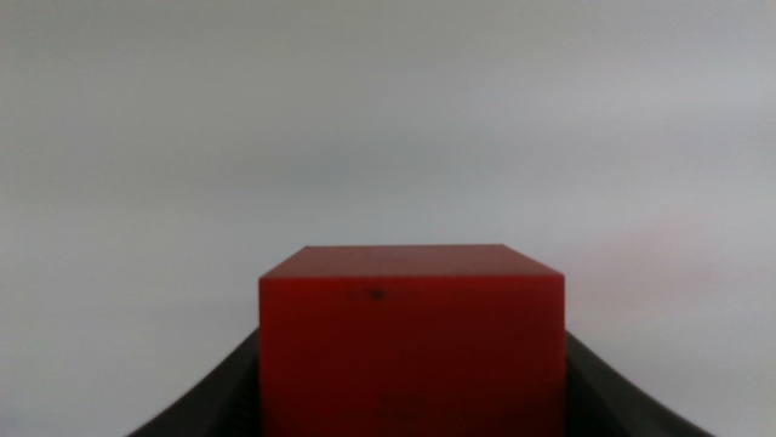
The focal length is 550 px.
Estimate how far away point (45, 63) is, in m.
0.291
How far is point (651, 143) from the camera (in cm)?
24.5
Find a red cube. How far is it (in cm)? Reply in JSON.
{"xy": [412, 338], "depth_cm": 9.3}
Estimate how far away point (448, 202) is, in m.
0.257
